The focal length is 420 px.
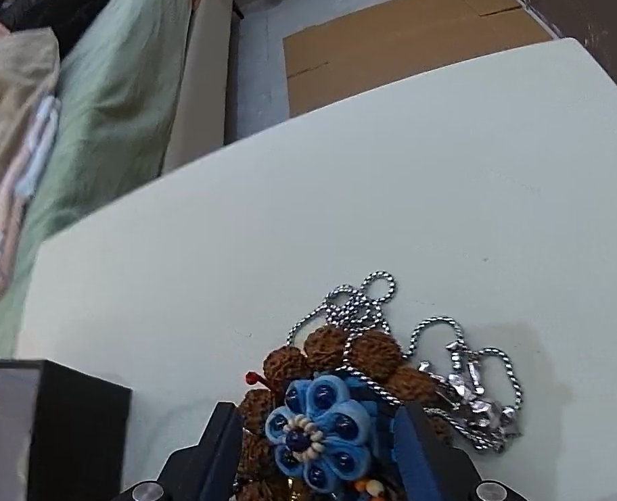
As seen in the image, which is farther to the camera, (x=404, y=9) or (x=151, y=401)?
(x=404, y=9)

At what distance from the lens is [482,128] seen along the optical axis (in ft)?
0.609

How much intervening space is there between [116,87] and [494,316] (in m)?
0.599

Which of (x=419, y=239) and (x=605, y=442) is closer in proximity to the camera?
(x=605, y=442)

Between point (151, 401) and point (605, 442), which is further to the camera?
point (151, 401)

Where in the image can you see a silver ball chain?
(463, 377)

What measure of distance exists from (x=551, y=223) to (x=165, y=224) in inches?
8.45

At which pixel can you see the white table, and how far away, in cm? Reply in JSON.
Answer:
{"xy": [511, 181], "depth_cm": 16.7}

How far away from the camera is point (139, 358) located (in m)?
0.210

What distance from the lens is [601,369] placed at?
0.116 meters

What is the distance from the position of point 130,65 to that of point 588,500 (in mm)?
735

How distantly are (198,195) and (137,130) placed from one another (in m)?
0.391

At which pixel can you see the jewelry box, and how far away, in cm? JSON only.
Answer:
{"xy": [51, 438], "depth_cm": 14.6}

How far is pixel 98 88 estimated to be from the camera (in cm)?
51.4

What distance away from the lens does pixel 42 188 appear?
409mm

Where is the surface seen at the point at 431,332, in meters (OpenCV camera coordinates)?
(0.047, 0.031, 0.153)

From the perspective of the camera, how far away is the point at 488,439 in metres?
0.120

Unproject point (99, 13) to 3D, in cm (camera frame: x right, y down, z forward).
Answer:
(-49.5, -58.8, 79.4)

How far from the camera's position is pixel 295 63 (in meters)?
1.094

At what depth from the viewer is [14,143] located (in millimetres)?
454
